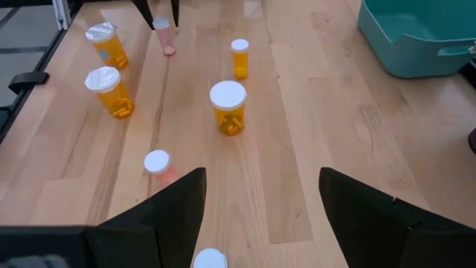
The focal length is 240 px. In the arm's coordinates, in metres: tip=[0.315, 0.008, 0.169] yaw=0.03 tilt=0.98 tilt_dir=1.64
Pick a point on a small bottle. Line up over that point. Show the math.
Small bottle: at (240, 45)
Where the gripper would land: (259, 251)
Gap right in the picture ≈ -0.016 m
Gap up in the picture ≈ 0.269 m
Picture right, in the arm's axes = (cos(yaw), sin(yaw)) = (cos(0.03), sin(0.03)) = (1.000, 0.030)
Picture up, in the arm's axes = (-sin(yaw), cos(yaw)) = (-0.030, 1.000)
Move = gap right × picture right + gap up × picture up = -0.016 × (1.000, 0.030) + 0.269 × (-0.030, 1.000) = (-0.024, 0.269) m
Target = tip + move = (0.315, 0.008) + (-0.024, 0.269) = (0.291, 0.277) m
Length of the move = √((-0.024)² + 0.269²) = 0.270 m
Lined up before the move (within 0.02 m)? 0.270 ≥ 0.02, so no
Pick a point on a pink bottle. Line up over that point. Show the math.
Pink bottle: at (161, 23)
Where the gripper would land: (259, 251)
Gap right in the picture ≈ -0.151 m
Gap up in the picture ≈ 0.340 m
Picture right, in the arm's axes = (cos(yaw), sin(yaw)) = (cos(0.03), sin(0.03)) = (1.000, 0.030)
Picture up, in the arm's axes = (-sin(yaw), cos(yaw)) = (-0.030, 1.000)
Move = gap right × picture right + gap up × picture up = -0.151 × (1.000, 0.030) + 0.340 × (-0.030, 1.000) = (-0.161, 0.335) m
Target = tip + move = (0.315, 0.008) + (-0.161, 0.335) = (0.154, 0.343) m
Length of the move = √((-0.161)² + 0.335²) = 0.372 m
Lined up before the move (within 0.02 m)? 0.372 ≥ 0.02, so no
